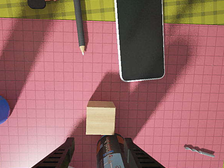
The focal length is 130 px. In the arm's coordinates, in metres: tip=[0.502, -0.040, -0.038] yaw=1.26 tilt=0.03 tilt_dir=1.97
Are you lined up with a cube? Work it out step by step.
Cube: at (100, 118)
Spot straight below the gripper: (98, 120)
Error right in the image ≈ 0.003 m
Error up in the image ≈ 0.003 m
Image right, in the arm's axes = (cos(yaw), sin(yaw)) = (cos(1.26), sin(1.26)) = (0.306, 0.952)
Image up, in the arm's axes = (-sin(yaw), cos(yaw)) = (-0.952, 0.306)
Move = error right · image right + error up · image up = 0.003 · (0.306, 0.952) + 0.003 · (-0.952, 0.306) = (-0.002, 0.004) m
Target = tip + move = (0.502, -0.040) + (-0.002, 0.004) = (0.500, -0.036) m
Distance to move = √((-0.002)² + 0.004²) = 0.004 m
Lined up (within 0.02 m)? 0.004 < 0.02, so yes
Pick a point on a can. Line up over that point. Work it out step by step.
Can: at (112, 159)
Spot straight below the gripper: (98, 120)
Error right in the image ≈ 0.016 m
Error up in the image ≈ -0.036 m
Image right, in the arm's axes = (cos(yaw), sin(yaw)) = (cos(1.26), sin(1.26)) = (0.306, 0.952)
Image up, in the arm's axes = (-sin(yaw), cos(yaw)) = (-0.952, 0.306)
Move = error right · image right + error up · image up = 0.016 · (0.306, 0.952) + (-0.036) · (-0.952, 0.306) = (0.039, 0.004) m
Target = tip + move = (0.502, -0.040) + (0.039, 0.004) = (0.541, -0.036) m
Distance to move = √(0.039² + 0.004²) = 0.039 m
Lined up to begin with (within 0.02 m)? 0.039 ≥ 0.02, so no
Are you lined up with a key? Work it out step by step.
Key: at (40, 1)
Spot straight below the gripper: (98, 120)
Error right in the image ≈ -0.091 m
Error up in the image ≈ 0.172 m
Image right, in the arm's axes = (cos(yaw), sin(yaw)) = (cos(1.26), sin(1.26)) = (0.306, 0.952)
Image up, in the arm's axes = (-sin(yaw), cos(yaw)) = (-0.952, 0.306)
Move = error right · image right + error up · image up = -0.091 · (0.306, 0.952) + 0.172 · (-0.952, 0.306) = (-0.192, -0.034) m
Target = tip + move = (0.502, -0.040) + (-0.192, -0.034) = (0.310, -0.074) m
Distance to move = √((-0.192)² + (-0.034)²) = 0.195 m
Lined up (within 0.02 m)? 0.195 ≥ 0.02, so no
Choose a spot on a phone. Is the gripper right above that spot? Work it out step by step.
Phone: at (140, 37)
Spot straight below the gripper: (98, 120)
Error right in the image ≈ 0.063 m
Error up in the image ≈ 0.121 m
Image right, in the arm's axes = (cos(yaw), sin(yaw)) = (cos(1.26), sin(1.26)) = (0.306, 0.952)
Image up, in the arm's axes = (-sin(yaw), cos(yaw)) = (-0.952, 0.306)
Move = error right · image right + error up · image up = 0.063 · (0.306, 0.952) + 0.121 · (-0.952, 0.306) = (-0.096, 0.097) m
Target = tip + move = (0.502, -0.040) + (-0.096, 0.097) = (0.406, 0.057) m
Distance to move = √((-0.096)² + 0.097²) = 0.136 m
Lined up (within 0.02 m)? 0.136 ≥ 0.02, so no
